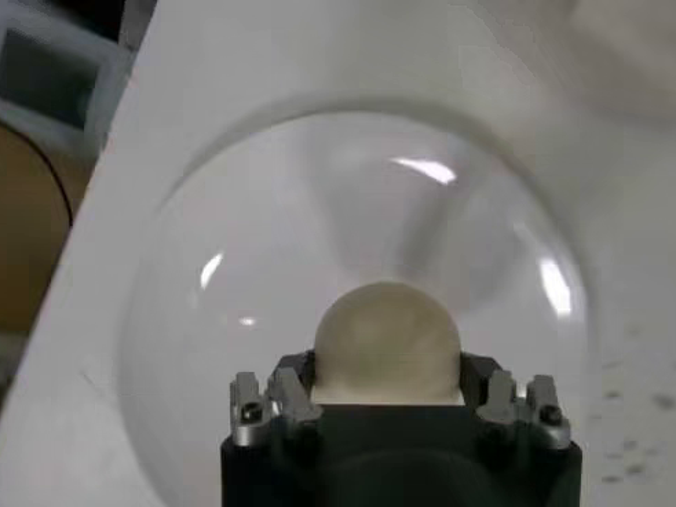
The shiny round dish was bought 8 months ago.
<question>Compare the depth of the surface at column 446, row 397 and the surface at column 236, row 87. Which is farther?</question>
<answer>the surface at column 236, row 87</answer>
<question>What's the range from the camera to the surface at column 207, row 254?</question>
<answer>31.1cm</answer>
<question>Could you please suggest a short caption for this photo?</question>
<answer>Robot gripper above a dish</answer>
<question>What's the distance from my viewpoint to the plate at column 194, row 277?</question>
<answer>31.3cm</answer>
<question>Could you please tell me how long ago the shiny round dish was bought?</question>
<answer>The dish was bought 8 months ago.</answer>
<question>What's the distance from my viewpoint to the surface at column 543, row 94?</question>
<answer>31.0cm</answer>
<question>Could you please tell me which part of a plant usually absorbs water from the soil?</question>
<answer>The roots</answer>
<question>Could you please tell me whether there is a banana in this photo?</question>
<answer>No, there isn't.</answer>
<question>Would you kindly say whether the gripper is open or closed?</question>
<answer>The gripper is at least partly open, with its jaws apart on either side of a pale, rounded object.</answer>
